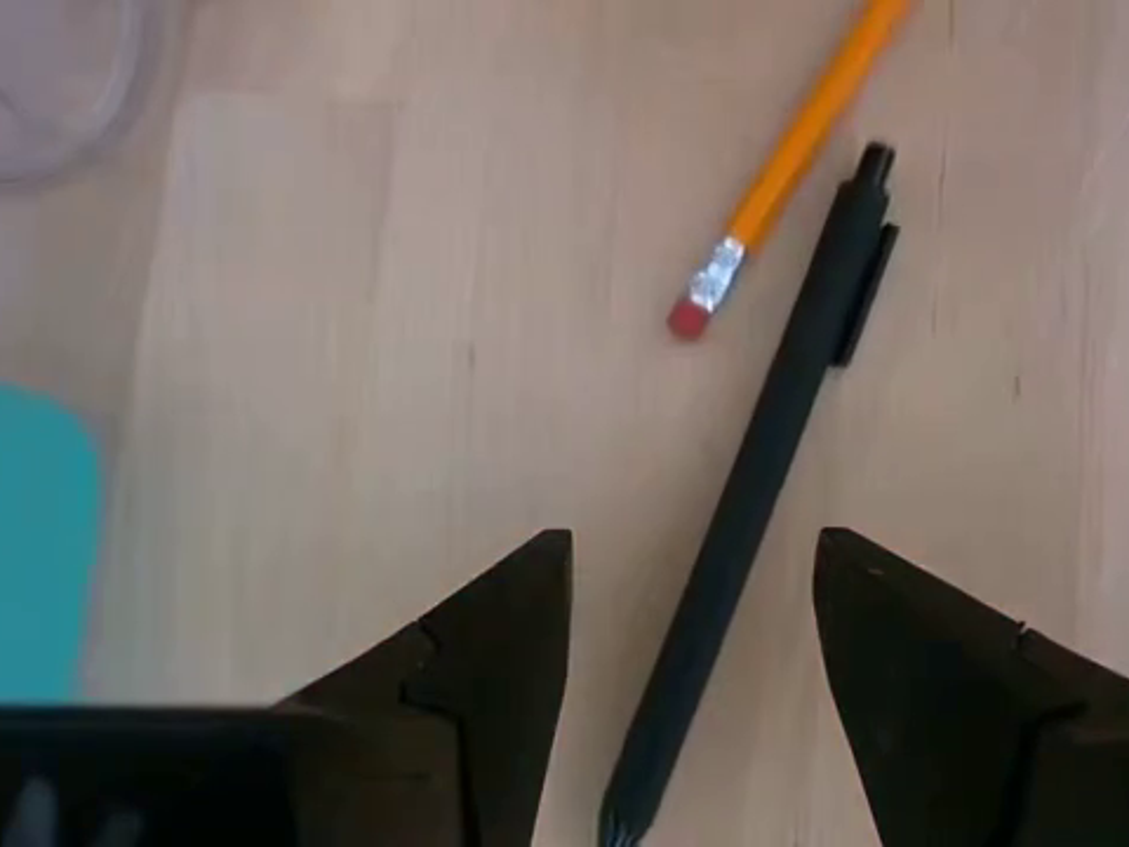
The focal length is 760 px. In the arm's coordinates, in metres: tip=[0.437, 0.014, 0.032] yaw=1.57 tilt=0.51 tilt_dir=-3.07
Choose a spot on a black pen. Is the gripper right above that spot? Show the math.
Black pen: pixel (760, 471)
Where the gripper would land: (694, 561)
Error right in the image ≈ 0.012 m
Error up in the image ≈ 0.016 m
Image right, in the arm's axes = (cos(yaw), sin(yaw)) = (cos(1.57), sin(1.57)) = (0.001, 1.000)
Image up, in the arm's axes = (-sin(yaw), cos(yaw)) = (-1.000, 0.001)
Move = error right × image right + error up × image up = 0.012 × (0.001, 1.000) + 0.016 × (-1.000, 0.001) = (-0.016, 0.012) m
New position = tip + move = (0.437, 0.014) + (-0.016, 0.012) = (0.421, 0.026) m
Length of the move = √((-0.016)² + 0.012²) = 0.02000 m
Lined up (within 0.02 m)? 0.02000 ≥ 0.02, so no
